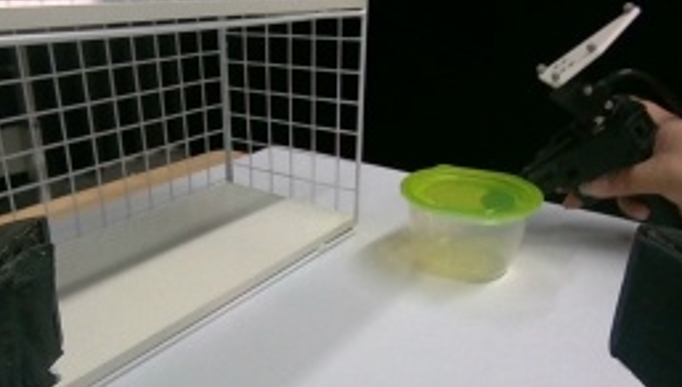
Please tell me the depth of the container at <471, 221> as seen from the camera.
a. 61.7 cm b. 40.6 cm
b. 40.6 cm
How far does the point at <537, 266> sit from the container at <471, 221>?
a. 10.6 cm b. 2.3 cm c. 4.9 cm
a. 10.6 cm
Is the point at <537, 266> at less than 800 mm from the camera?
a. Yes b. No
a. Yes
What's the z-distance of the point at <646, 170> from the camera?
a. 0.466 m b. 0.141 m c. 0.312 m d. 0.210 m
a. 0.466 m
